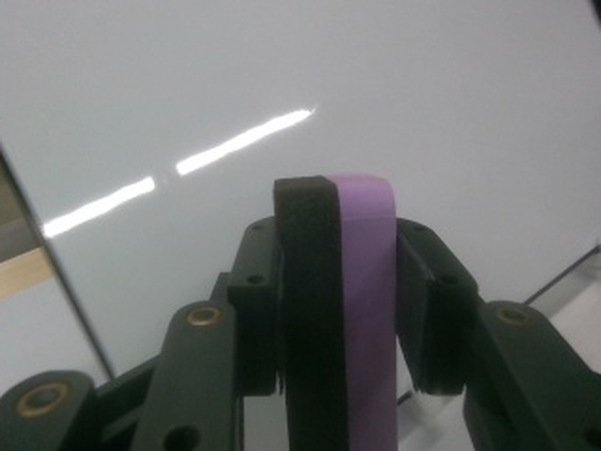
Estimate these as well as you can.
Identify whichever of the point at <147, 44> and the whiteboard at <369, 113> lies farther from the camera.
whiteboard at <369, 113>
How far is the point at <472, 61> from where the picture was taken, in inches? Digits only.
10.1
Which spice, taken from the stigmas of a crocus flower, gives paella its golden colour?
Saffron
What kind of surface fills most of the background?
A glossy white panel, like a whiteboard
Which is further into the scene, the eraser at <340, 301> or the point at <228, 117>?
point at <228, 117>
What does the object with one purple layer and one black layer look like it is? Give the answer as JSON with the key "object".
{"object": "board eraser"}
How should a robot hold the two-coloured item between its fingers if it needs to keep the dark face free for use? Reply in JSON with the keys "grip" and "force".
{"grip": "hold it by the purple part, keeping the fingers off the dark face", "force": "gentle but firm"}
